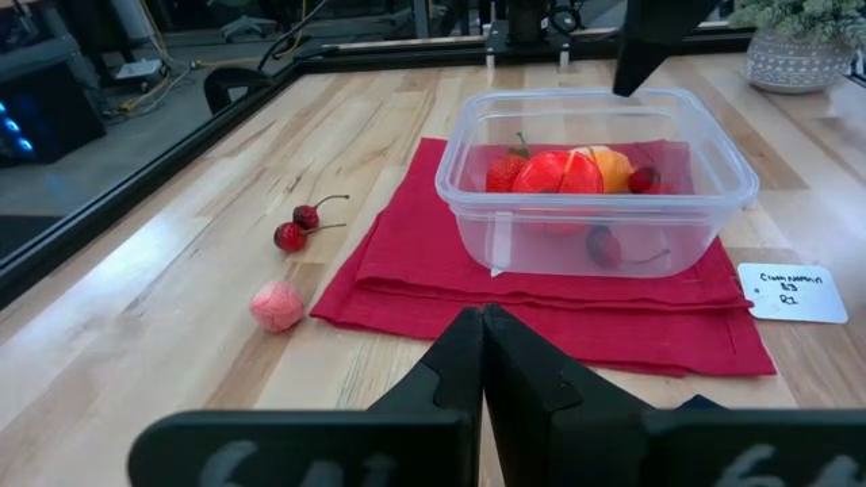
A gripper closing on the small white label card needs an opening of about 55mm.
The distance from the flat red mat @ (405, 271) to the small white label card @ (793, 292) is 237mm.
